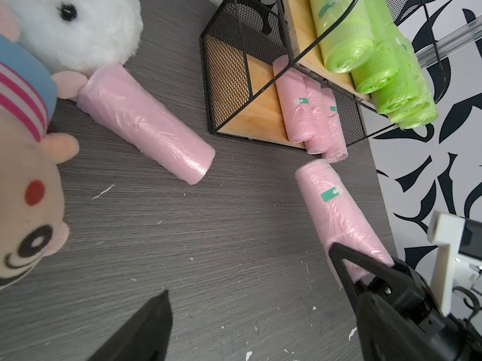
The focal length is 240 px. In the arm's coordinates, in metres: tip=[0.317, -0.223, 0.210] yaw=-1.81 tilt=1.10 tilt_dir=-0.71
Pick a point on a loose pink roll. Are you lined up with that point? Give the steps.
Loose pink roll: at (146, 122)
Where the gripper would land if it went straight down: (122, 304)
Gap right in the picture ≈ -0.024 m, ignoring height (the point only appears right of the landing spot because of the viewpoint)
Gap up in the picture ≈ 0.154 m
Picture right, in the arm's axes = (cos(yaw), sin(yaw)) = (cos(-1.81), sin(-1.81)) = (-0.237, -0.972)
Picture up, in the arm's axes = (-sin(yaw), cos(yaw)) = (0.972, -0.237)
Move = gap right · picture right + gap up · picture up = -0.024 · (-0.237, -0.972) + 0.154 · (0.972, -0.237) = (0.155, -0.013) m
Target = tip + move = (0.317, -0.223) + (0.155, -0.013) = (0.472, -0.236) m
Distance to move = √(0.155² + (-0.013)²) = 0.156 m
Lined up (within 0.02 m)? 0.156 ≥ 0.02, so no
